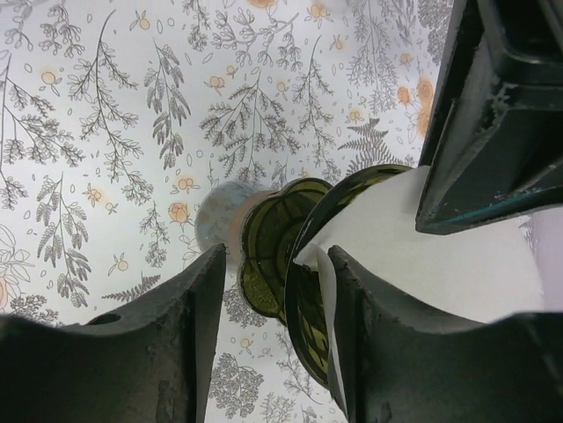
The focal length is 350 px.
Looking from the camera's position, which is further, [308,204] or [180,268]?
[180,268]

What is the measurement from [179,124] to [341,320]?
0.830 ft

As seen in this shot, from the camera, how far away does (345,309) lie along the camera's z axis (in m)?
0.107

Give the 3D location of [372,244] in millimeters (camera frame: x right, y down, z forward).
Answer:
(39, 13, 145)

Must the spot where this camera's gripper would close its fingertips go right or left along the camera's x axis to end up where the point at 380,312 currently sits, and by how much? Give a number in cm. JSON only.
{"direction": "right", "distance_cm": 2.5}

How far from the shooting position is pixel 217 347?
1.110ft

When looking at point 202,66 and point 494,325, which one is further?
point 202,66

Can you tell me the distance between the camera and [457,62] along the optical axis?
0.333 feet

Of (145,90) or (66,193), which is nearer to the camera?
(66,193)

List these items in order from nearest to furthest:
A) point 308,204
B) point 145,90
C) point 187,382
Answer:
point 187,382, point 308,204, point 145,90

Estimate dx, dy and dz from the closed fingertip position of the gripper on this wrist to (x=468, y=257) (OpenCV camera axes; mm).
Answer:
(85, 2, 2)

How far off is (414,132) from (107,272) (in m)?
0.381

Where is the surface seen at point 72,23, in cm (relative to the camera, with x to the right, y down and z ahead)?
(-16.4, -14.9, 26.9)

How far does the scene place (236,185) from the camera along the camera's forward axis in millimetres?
337

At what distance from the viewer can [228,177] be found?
333 millimetres

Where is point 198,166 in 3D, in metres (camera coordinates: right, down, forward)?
(-0.076, -0.043, 0.319)

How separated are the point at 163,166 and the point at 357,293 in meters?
0.255

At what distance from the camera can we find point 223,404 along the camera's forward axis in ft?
1.131

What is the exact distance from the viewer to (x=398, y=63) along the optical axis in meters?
0.418

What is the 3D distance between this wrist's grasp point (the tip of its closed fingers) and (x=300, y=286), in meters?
0.025

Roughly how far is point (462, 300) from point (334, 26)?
329 millimetres

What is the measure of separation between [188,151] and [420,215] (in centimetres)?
23.9

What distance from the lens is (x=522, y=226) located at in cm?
55.3

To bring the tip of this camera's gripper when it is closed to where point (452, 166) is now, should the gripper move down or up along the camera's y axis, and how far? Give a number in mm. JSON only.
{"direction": "up", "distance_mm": 30}

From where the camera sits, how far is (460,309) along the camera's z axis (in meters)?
0.155

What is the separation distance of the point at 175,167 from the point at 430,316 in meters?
0.276

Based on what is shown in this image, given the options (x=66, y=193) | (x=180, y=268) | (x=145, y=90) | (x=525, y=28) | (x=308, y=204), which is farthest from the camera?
(x=180, y=268)
